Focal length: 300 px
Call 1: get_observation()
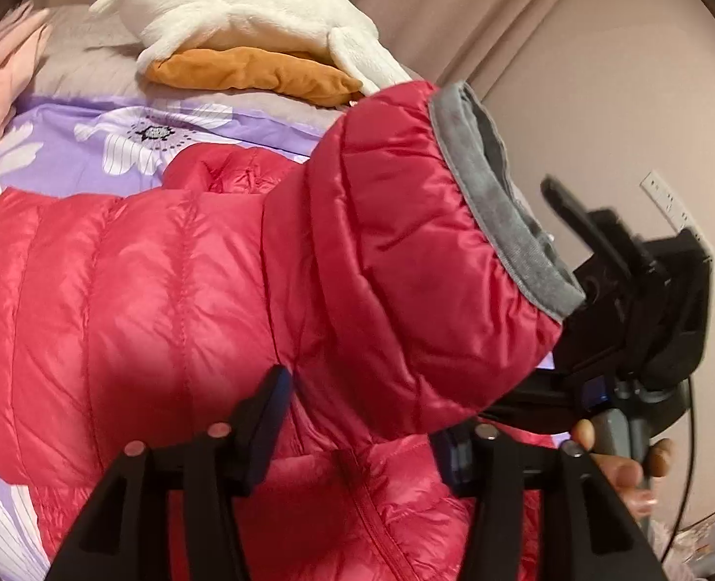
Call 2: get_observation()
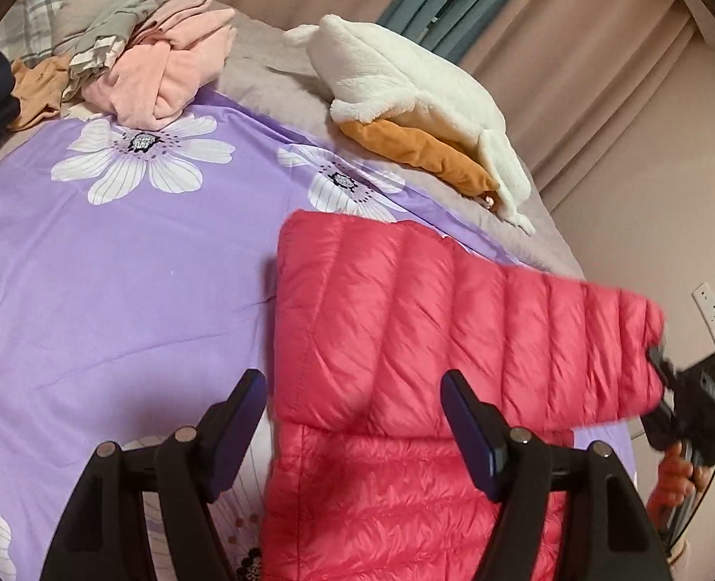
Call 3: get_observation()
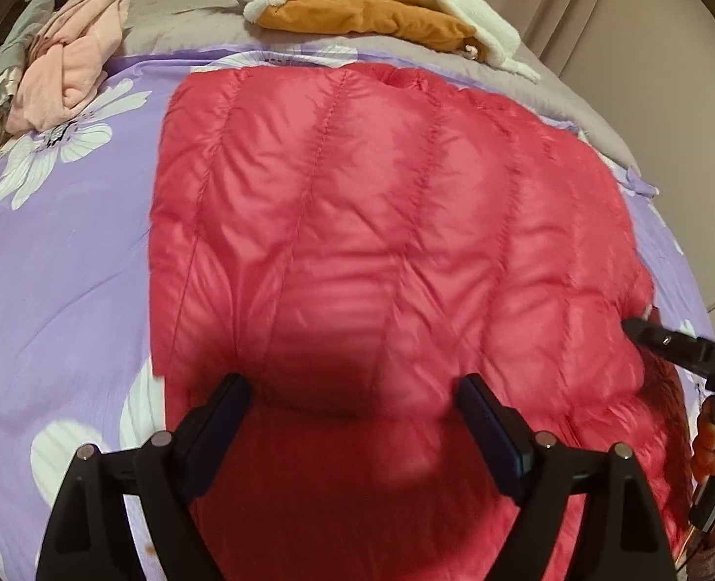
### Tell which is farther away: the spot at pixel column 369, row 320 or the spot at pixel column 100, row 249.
The spot at pixel column 100, row 249.

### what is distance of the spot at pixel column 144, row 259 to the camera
5.7 inches.

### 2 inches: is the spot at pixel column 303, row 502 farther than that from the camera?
Yes.

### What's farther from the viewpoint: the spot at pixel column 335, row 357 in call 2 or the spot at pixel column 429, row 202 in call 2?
The spot at pixel column 429, row 202 in call 2.

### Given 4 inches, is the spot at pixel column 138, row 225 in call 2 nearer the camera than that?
No.

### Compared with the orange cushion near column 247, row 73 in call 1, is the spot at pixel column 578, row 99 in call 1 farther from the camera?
Yes.

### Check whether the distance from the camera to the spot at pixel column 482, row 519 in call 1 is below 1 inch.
No.

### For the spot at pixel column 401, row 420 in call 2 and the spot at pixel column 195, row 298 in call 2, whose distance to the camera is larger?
The spot at pixel column 195, row 298 in call 2.

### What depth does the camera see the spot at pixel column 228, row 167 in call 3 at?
4.0 inches.

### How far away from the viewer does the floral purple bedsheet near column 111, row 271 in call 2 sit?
7.4 inches.

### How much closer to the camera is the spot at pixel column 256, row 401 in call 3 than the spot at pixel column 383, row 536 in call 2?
1.8 inches.

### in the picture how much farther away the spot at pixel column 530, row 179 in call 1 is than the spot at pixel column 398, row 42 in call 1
6.9 inches.

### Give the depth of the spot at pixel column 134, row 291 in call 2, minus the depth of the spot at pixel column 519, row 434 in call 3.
4.8 inches.

